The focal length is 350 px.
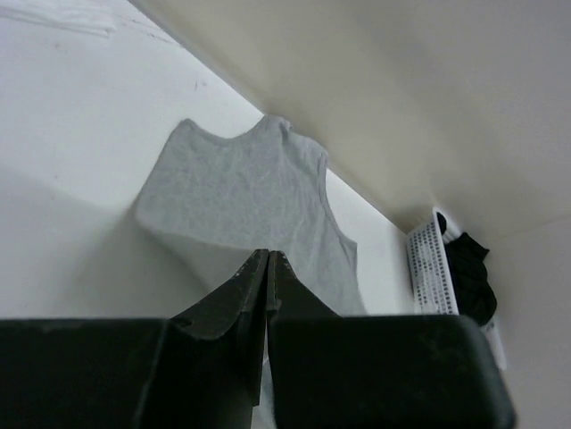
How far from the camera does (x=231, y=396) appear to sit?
0.062m

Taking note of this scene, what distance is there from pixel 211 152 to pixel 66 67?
0.679 feet

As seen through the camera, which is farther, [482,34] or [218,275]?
[482,34]

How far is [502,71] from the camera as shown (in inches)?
22.77

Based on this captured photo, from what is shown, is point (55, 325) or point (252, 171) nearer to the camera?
point (55, 325)

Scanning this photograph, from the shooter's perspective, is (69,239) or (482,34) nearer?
(69,239)

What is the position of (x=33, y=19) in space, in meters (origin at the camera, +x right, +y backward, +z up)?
(-0.285, -0.400, 0.232)

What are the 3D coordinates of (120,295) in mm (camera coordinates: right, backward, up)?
(-160, -351, -77)

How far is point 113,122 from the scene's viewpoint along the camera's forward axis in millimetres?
424

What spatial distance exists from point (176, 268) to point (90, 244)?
0.097 metres

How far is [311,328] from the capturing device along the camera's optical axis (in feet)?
0.107

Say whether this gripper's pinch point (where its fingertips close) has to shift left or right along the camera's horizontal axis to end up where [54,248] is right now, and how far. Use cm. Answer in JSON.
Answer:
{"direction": "left", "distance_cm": 20.6}

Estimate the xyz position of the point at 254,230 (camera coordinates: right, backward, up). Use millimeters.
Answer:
(-37, -527, -16)

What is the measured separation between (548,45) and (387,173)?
1.176ft

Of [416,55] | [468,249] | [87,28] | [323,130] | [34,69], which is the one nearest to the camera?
[34,69]

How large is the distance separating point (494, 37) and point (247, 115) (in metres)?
0.416

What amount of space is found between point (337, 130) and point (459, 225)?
1.509 feet

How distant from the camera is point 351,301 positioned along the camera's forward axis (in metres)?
0.633

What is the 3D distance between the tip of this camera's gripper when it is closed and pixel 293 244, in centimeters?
43.3

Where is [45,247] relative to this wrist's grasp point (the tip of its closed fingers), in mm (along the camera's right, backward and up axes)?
(-212, -169, -9)

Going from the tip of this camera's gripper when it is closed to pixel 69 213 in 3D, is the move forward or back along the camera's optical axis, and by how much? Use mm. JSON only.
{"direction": "forward", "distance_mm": 197}

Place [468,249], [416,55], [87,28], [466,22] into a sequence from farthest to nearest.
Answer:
[468,249] → [416,55] → [466,22] → [87,28]

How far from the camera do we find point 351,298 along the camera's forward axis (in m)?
0.637

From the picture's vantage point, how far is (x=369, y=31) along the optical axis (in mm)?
556

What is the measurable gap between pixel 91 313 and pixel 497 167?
0.801 m

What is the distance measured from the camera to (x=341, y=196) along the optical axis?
76.3 centimetres

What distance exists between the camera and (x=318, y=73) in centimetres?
62.8
